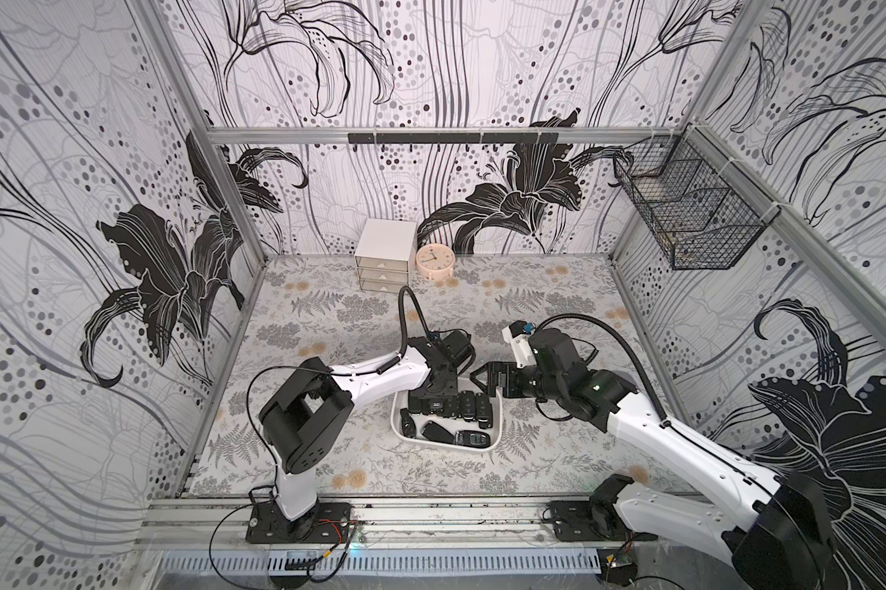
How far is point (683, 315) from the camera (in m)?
0.974
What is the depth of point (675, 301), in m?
1.003
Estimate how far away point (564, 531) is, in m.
0.739
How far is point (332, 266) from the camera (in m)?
1.210
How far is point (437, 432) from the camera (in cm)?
86.3
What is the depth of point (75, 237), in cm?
59.8
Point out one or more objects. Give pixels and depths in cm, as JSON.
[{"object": "silver edged smart key", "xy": [469, 438], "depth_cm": 84.5}, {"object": "white mini drawer cabinet", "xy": [386, 248], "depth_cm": 107.2}, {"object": "pink round alarm clock", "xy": [434, 261], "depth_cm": 118.8}]
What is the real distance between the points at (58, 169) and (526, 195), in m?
1.022
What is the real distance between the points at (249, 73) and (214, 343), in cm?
67.5
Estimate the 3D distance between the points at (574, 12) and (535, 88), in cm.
15.4
